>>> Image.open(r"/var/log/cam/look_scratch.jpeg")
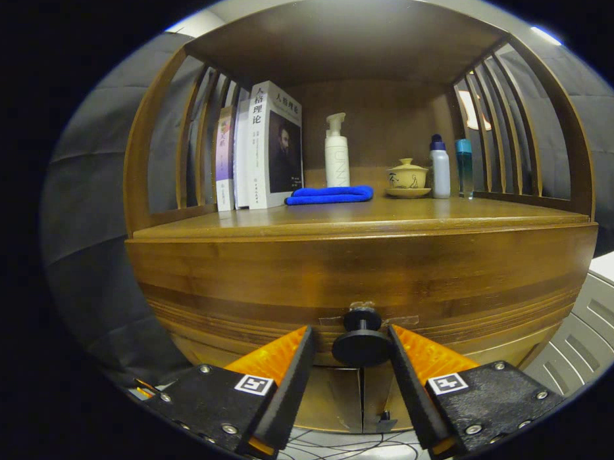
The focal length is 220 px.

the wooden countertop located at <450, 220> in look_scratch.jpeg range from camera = 4.7 inches
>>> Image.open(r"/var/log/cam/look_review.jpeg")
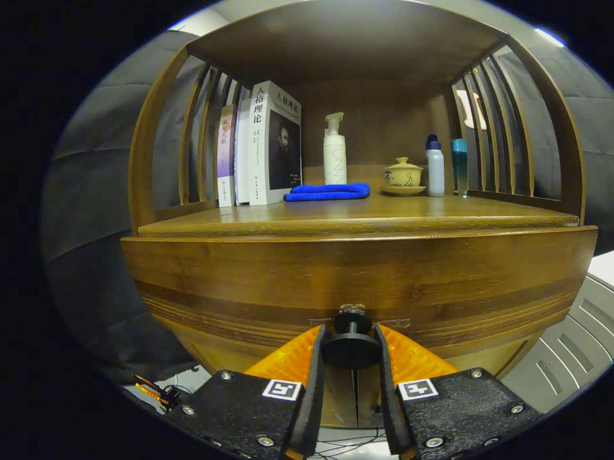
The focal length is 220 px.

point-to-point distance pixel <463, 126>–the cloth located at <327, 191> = 15.2 inches
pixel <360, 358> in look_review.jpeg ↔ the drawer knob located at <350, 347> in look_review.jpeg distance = 0.4 inches
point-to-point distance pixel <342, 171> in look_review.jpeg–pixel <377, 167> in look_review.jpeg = 5.2 inches
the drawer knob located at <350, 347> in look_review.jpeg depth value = 4.2 inches
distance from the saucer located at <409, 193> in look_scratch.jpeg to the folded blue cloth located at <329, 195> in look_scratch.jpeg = 5.4 inches
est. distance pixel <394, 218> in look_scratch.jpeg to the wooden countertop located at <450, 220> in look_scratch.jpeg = 1.5 inches
